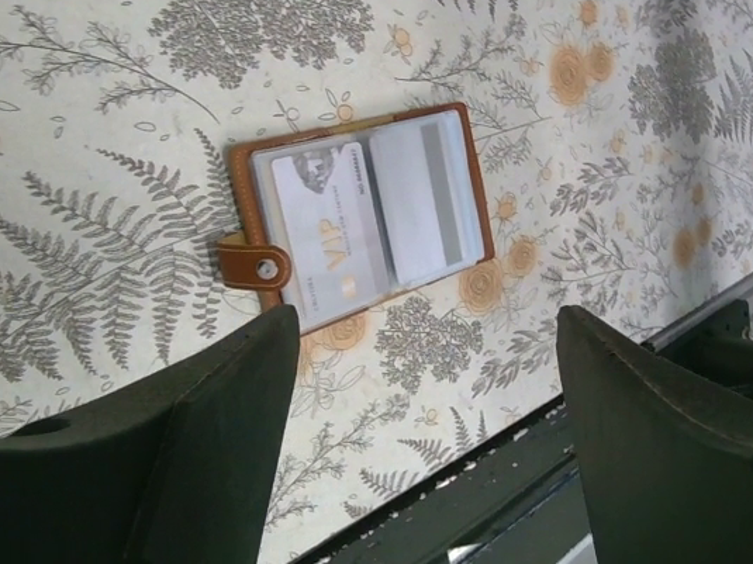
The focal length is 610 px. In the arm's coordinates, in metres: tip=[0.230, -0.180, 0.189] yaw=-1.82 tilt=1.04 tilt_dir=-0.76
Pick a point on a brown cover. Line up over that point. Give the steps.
Brown cover: pixel (235, 279)
Where the gripper would land: (195, 265)
Gap right in the image ~ 0.013 m
Gap up in the image ~ -0.006 m
Image right, in the arm's axes = (cos(yaw), sin(yaw)) = (cos(-1.82), sin(-1.82)) = (-0.247, -0.969)
Image up, in the arm's axes = (-sin(yaw), cos(yaw)) = (0.969, -0.247)
Move = gap right * image right + gap up * image up = 0.013 * (-0.247, -0.969) + (-0.006) * (0.969, -0.247) = (-0.009, -0.011) m
New position = tip + move = (0.230, -0.180) + (-0.009, -0.011) = (0.221, -0.191) m
Length of the move = sqrt((-0.009)**2 + (-0.011)**2) = 0.014 m
Already lined up (within 0.02 m)? 0.014 < 0.02, so yes
